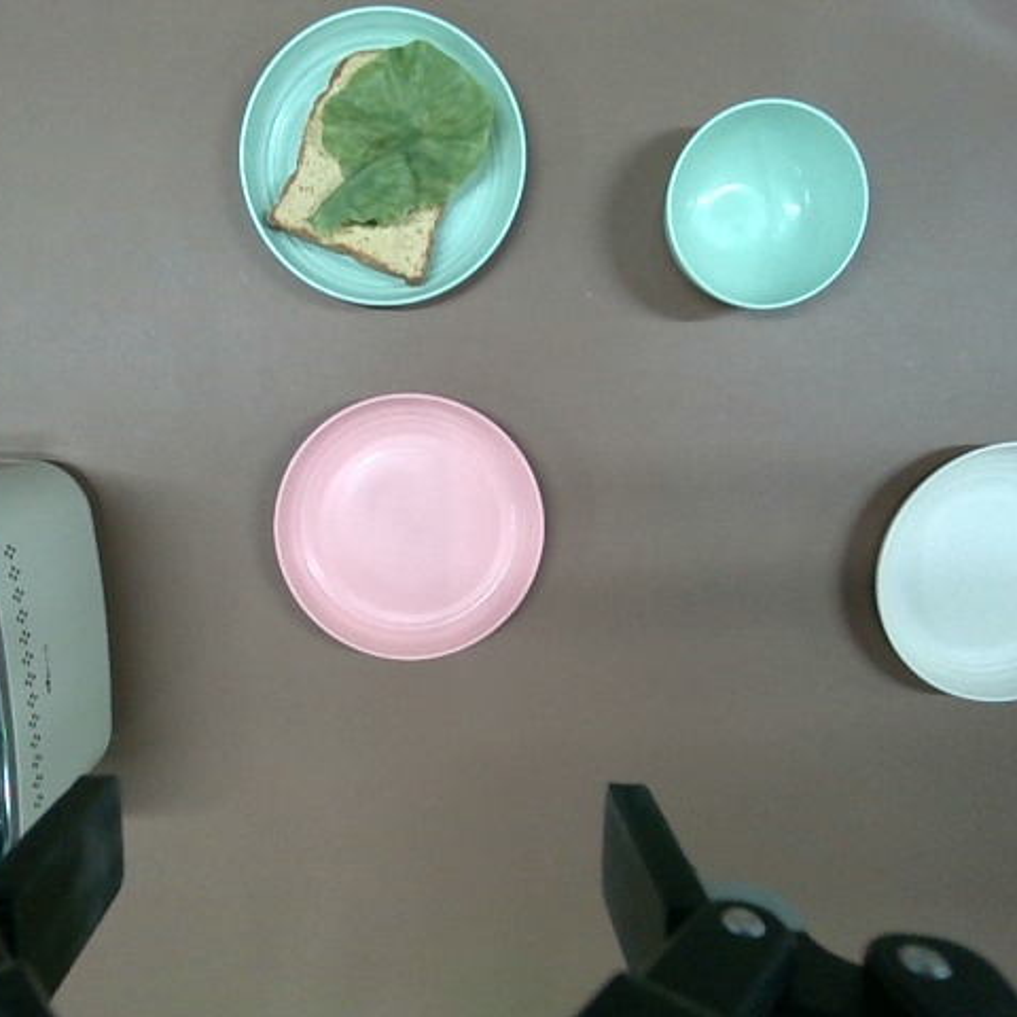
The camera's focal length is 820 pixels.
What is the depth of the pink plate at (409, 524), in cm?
61.4
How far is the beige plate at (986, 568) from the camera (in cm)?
61.8
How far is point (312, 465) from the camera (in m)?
0.614
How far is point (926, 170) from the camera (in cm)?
58.6
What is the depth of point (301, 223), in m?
0.572
